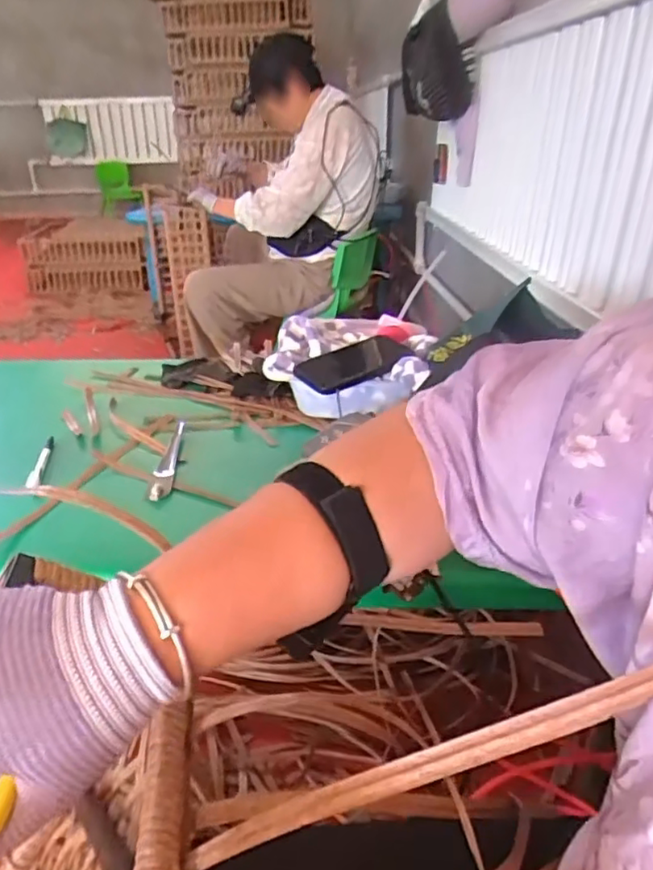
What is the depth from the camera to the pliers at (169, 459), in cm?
75.1
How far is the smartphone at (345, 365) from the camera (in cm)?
78.7
